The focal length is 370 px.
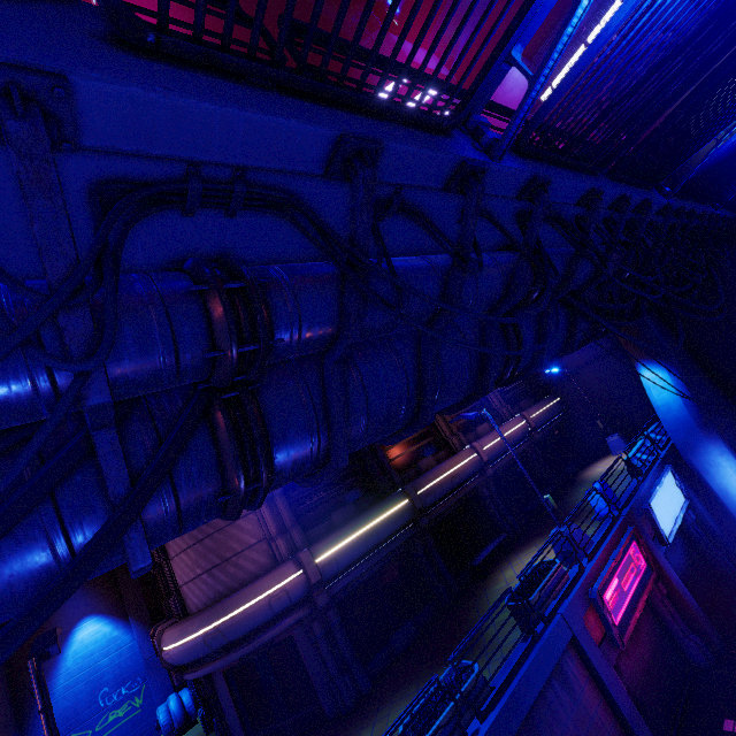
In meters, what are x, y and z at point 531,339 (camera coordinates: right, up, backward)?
(3.10, 0.53, -6.96)

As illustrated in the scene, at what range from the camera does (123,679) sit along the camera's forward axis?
18.7m

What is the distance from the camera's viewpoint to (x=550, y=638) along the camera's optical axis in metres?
9.02

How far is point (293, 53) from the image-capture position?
10.8 feet

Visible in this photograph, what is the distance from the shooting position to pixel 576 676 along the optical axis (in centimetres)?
916

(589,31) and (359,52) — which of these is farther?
(589,31)

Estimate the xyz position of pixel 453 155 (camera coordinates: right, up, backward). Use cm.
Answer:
(81, 200, -347)

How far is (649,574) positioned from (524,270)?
1246 cm

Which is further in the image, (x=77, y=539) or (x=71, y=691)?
(x=71, y=691)

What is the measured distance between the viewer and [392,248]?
14.9 feet

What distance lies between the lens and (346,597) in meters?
13.4

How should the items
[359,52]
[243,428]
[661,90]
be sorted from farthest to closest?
[661,90] > [359,52] > [243,428]

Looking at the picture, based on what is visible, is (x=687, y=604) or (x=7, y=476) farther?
(x=687, y=604)

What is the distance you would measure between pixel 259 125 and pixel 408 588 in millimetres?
16203

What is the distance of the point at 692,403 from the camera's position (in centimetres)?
1600

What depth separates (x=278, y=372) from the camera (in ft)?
12.5

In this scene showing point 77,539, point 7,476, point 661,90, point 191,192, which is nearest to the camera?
point 7,476

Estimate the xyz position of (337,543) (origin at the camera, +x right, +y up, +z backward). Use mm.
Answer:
(-1071, -6166, -12938)

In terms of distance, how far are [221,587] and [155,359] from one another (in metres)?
12.8

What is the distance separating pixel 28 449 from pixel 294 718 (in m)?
14.9

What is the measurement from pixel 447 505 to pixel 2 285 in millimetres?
16629

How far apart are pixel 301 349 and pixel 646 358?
2053 centimetres

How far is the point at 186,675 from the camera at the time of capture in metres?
11.9
